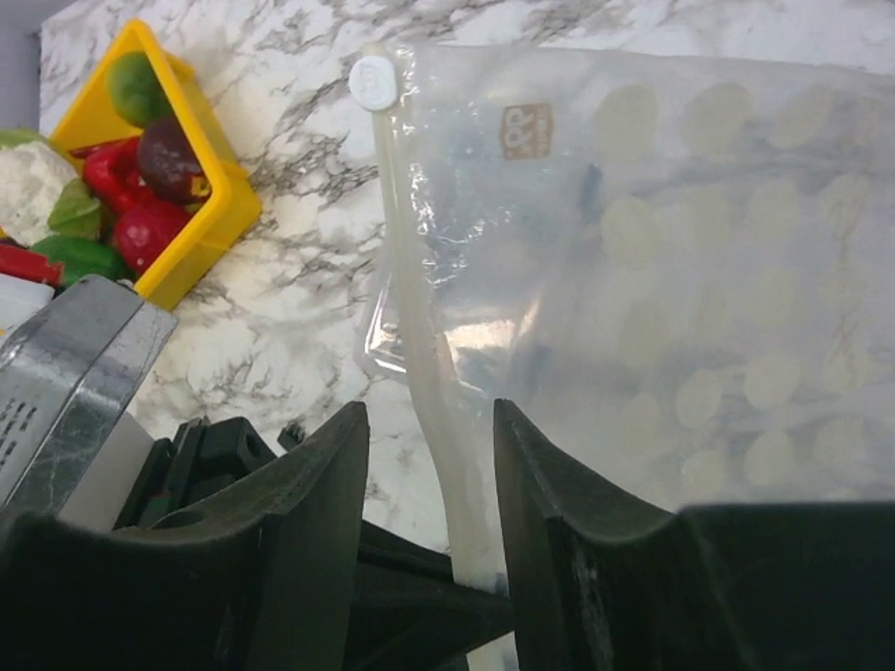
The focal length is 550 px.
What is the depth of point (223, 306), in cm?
54.2
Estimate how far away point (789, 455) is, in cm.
31.8
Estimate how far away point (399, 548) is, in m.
0.187
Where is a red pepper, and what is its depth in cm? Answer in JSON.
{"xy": [109, 168], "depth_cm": 51.7}
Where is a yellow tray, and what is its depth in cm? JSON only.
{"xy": [91, 122], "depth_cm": 58.5}
